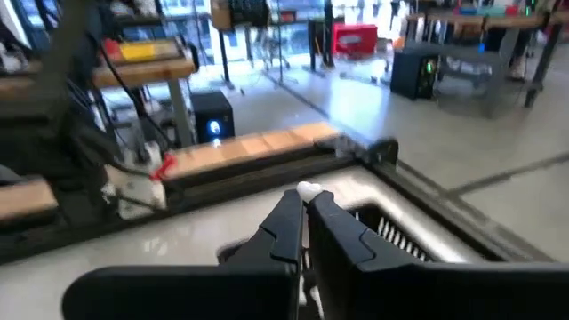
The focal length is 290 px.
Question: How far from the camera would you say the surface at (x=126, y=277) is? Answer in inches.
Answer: ~1.3 inches.

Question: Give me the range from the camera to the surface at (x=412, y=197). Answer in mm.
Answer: ~350 millimeters.

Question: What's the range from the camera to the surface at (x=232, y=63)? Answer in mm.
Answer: ~4536 millimeters.

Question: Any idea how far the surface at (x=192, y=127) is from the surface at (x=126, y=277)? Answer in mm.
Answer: ~1780 millimeters.

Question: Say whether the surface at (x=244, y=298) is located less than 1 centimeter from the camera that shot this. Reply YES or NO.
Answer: NO.

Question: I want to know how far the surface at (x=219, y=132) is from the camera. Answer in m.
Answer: ~1.779 meters.

